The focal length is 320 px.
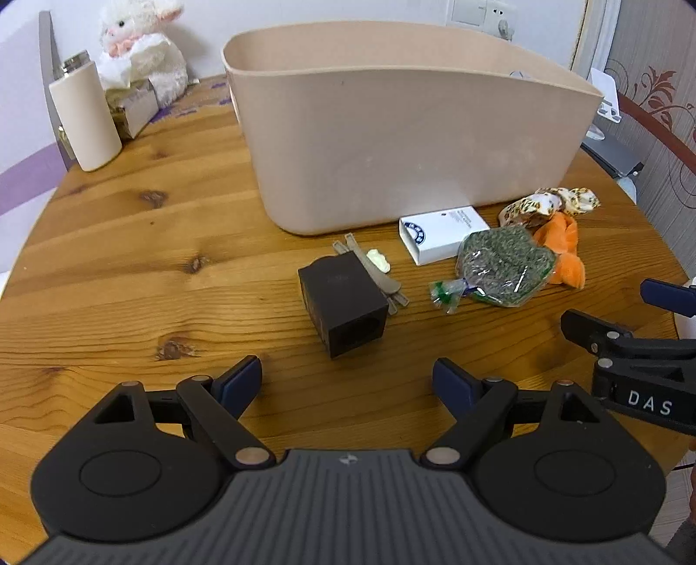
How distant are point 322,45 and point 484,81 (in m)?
0.204

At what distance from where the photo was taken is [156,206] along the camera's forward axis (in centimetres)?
24.4

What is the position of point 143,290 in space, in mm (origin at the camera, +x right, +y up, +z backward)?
(-141, -4, -191)

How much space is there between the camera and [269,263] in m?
0.206

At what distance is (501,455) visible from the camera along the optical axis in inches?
2.21

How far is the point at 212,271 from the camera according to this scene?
20.1 centimetres

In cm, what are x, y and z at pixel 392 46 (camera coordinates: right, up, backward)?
(4.6, 25.3, -27.6)

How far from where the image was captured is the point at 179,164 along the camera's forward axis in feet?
0.927

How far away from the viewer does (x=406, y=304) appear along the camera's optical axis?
186 millimetres

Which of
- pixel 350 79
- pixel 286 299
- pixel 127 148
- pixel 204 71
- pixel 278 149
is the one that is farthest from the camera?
pixel 204 71

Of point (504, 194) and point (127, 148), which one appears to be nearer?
point (504, 194)

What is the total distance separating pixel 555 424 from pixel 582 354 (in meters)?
0.144

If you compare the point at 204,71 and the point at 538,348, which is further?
the point at 204,71

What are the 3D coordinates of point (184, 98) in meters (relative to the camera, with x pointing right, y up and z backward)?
(-0.267, 0.303, -0.415)

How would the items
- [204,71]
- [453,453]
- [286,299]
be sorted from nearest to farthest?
[453,453]
[286,299]
[204,71]

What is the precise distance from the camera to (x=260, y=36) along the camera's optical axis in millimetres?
228

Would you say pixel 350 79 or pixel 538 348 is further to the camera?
pixel 538 348

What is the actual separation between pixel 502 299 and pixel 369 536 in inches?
6.41

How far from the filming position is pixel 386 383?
159mm

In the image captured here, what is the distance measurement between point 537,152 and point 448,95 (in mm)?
104

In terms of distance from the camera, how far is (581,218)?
0.819 feet

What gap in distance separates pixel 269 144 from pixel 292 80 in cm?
4.1

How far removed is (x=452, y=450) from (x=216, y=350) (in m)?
0.143
